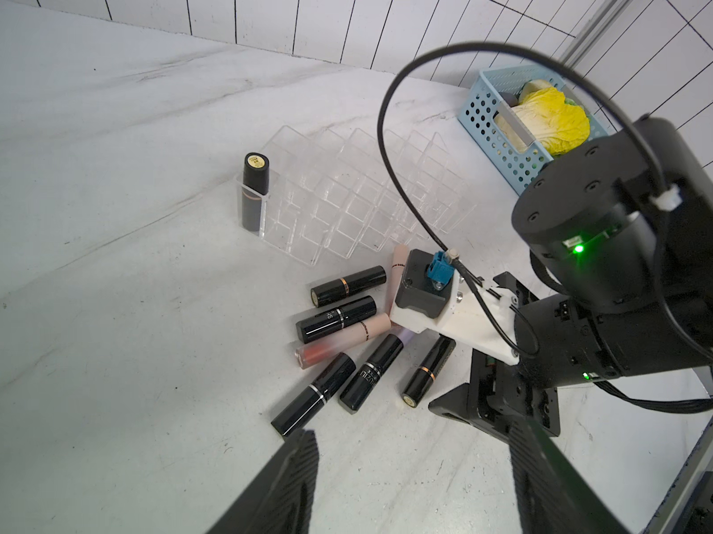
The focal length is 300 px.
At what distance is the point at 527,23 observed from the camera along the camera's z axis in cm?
53.3

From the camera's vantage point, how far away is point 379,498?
0.812 feet

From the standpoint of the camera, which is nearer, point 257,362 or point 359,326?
point 257,362

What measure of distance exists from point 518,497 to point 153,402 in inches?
9.83

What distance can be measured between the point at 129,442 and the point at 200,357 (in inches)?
2.39

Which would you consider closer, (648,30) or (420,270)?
(420,270)

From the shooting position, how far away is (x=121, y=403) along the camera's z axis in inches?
9.03

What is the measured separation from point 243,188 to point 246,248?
0.201 feet

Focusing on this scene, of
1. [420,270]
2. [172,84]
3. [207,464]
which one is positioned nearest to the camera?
[420,270]

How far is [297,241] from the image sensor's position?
1.060ft

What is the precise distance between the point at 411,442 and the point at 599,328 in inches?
7.58

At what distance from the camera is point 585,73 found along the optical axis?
609 millimetres

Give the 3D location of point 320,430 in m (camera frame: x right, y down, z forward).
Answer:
(-0.028, 0.128, 0.256)

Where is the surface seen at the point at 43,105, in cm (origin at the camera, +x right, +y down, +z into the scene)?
(-26.8, -13.2, 30.4)

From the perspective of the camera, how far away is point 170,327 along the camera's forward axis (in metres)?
0.26

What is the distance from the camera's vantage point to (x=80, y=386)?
8.97 inches

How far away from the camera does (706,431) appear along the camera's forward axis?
40.9 cm
